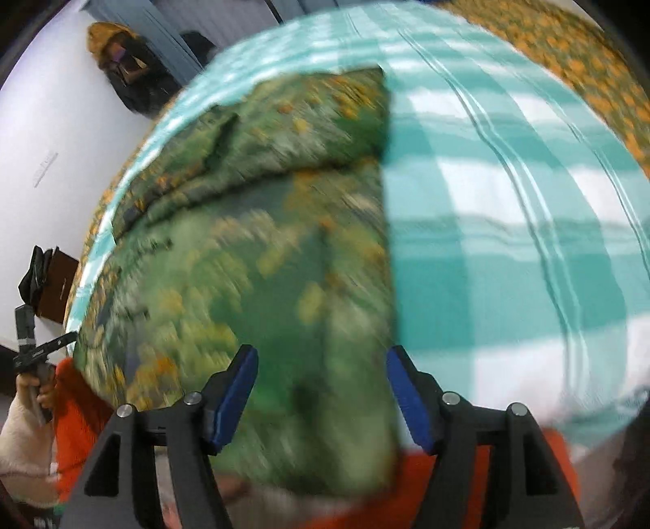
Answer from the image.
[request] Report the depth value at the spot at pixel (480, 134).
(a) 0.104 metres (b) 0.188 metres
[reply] (b) 0.188 metres
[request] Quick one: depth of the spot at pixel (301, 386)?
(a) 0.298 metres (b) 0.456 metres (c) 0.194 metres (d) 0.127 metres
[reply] (d) 0.127 metres
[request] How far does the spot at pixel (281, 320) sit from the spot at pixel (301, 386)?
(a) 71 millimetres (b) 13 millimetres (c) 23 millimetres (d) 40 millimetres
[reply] (d) 40 millimetres
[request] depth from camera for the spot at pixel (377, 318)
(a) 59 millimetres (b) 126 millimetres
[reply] (b) 126 millimetres
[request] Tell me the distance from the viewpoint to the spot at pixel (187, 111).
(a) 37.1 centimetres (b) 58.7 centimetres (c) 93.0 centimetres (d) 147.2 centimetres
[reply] (b) 58.7 centimetres
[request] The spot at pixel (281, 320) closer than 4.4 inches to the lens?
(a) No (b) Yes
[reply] (a) No
